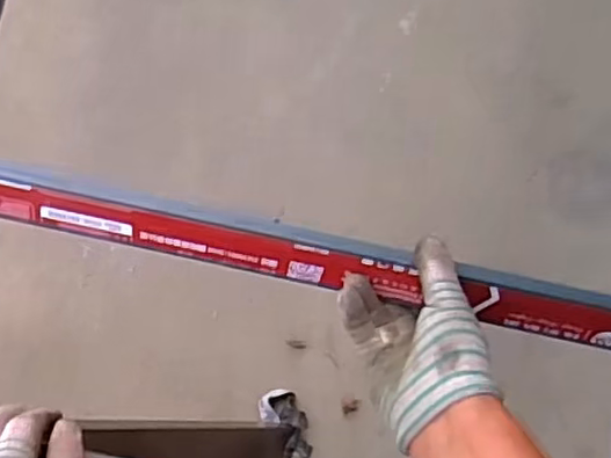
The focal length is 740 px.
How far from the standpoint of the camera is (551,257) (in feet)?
4.605

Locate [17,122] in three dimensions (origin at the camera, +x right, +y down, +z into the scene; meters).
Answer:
(-0.524, -0.195, 1.333)

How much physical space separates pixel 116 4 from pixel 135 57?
0.339ft

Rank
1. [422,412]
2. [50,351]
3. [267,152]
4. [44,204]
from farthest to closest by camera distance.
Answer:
[267,152], [50,351], [44,204], [422,412]

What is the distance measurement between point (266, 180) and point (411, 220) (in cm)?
29.0

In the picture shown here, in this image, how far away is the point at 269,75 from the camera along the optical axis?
4.557 ft

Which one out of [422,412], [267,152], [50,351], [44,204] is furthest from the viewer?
[267,152]

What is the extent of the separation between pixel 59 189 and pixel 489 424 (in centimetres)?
33.4

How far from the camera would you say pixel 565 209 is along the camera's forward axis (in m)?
1.386

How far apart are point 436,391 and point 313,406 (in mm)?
872

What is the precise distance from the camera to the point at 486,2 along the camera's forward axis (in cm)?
137.3

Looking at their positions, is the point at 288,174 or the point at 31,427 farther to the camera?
the point at 288,174

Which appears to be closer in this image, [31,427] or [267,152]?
[31,427]

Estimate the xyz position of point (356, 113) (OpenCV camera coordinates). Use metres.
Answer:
(0.094, -0.217, 1.423)

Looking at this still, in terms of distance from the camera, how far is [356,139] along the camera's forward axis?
4.694ft

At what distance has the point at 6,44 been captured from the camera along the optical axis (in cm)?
134.0

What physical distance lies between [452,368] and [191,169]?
1.004 m

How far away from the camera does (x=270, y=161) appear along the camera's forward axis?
141.0 centimetres

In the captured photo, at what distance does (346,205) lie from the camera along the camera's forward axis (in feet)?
4.736

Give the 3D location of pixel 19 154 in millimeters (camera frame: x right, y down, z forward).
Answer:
(-524, -136, 1336)

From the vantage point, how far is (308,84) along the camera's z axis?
1.392 m

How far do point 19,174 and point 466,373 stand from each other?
0.337m

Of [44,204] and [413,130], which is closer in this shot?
[44,204]
